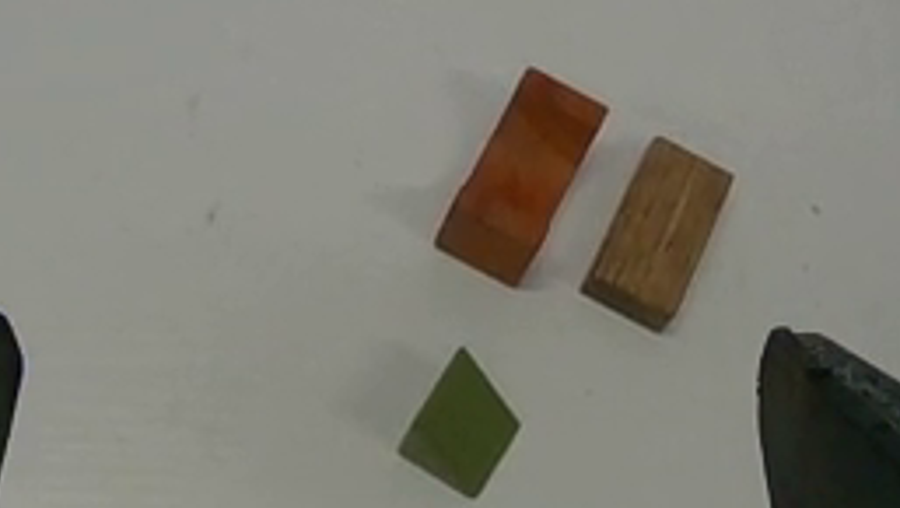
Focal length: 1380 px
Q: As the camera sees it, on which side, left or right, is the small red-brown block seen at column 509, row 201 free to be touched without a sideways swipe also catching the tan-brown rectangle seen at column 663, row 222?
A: left
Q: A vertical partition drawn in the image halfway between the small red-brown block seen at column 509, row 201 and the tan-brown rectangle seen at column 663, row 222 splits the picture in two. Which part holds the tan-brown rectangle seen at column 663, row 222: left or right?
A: right
